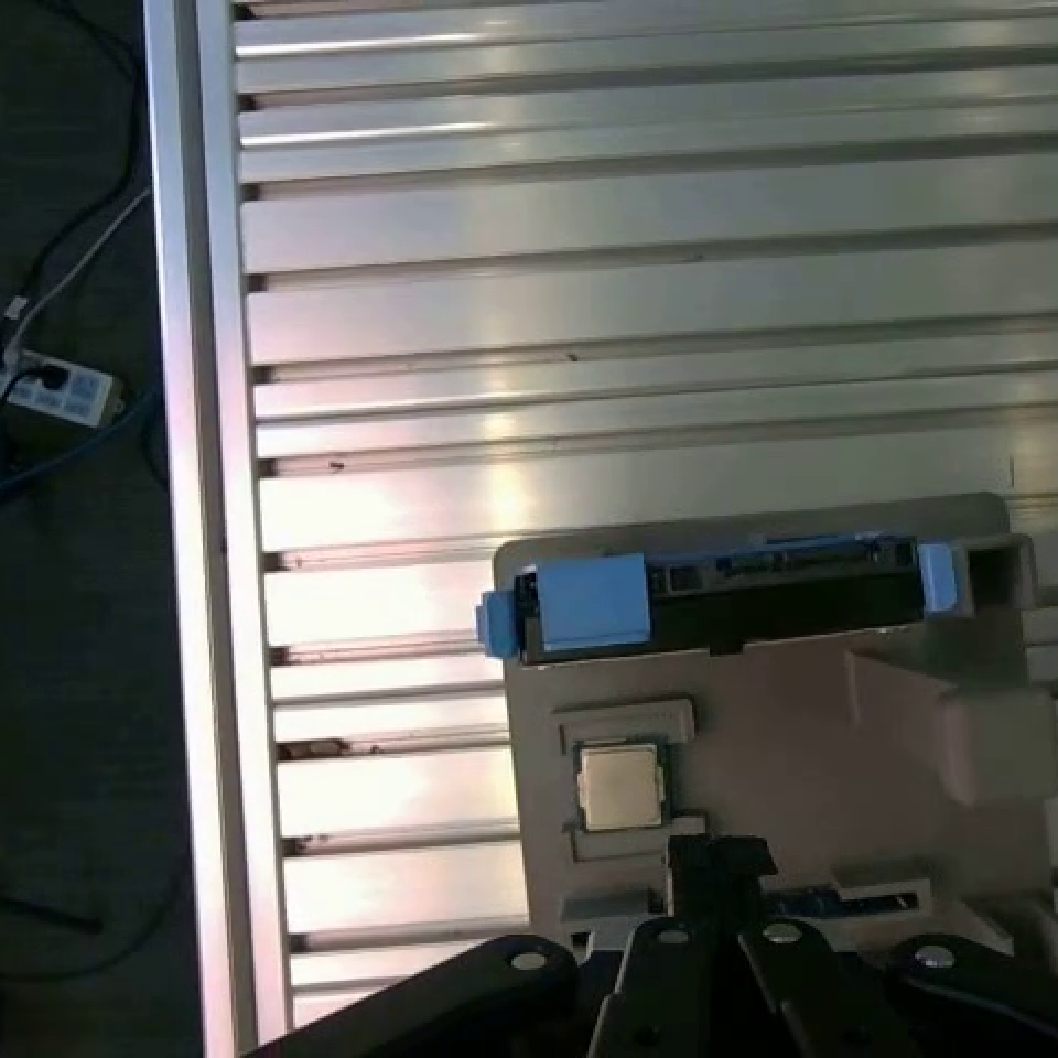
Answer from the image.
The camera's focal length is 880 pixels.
1. From this vantage point, how far off is the power strip? Roughly is fine.
1.18m
2. The small processor chip width? Roughly is fine.
0.03m
3. What's the distance to the small processor chip from the camera position? Roughly is fine.
0.35m
